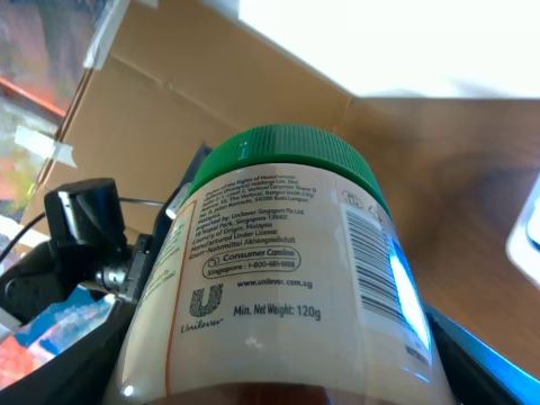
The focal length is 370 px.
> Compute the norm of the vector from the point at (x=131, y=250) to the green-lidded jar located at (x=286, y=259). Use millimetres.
370
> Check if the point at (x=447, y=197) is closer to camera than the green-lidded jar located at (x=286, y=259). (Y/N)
N
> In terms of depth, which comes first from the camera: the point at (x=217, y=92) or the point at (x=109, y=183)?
point at (x=109, y=183)
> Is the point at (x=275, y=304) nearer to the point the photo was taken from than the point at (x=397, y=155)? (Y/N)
Y
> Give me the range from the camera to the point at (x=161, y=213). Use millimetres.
384
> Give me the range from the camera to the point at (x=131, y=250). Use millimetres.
400
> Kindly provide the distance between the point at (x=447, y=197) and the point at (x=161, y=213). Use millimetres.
323
